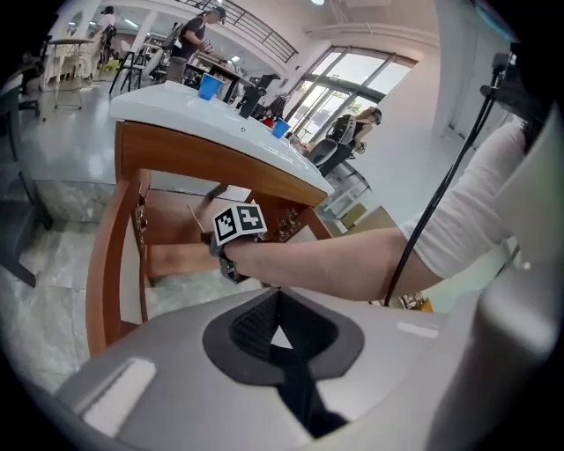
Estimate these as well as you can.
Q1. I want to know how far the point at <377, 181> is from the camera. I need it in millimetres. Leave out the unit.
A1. 1925

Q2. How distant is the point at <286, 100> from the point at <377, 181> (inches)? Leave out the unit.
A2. 153.9

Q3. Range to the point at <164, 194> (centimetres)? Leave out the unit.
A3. 39.8

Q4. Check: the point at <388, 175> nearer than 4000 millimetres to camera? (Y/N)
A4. Y

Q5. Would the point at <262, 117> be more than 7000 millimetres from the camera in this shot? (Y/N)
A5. N

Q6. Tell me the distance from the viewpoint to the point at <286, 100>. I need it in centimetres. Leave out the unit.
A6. 344.6

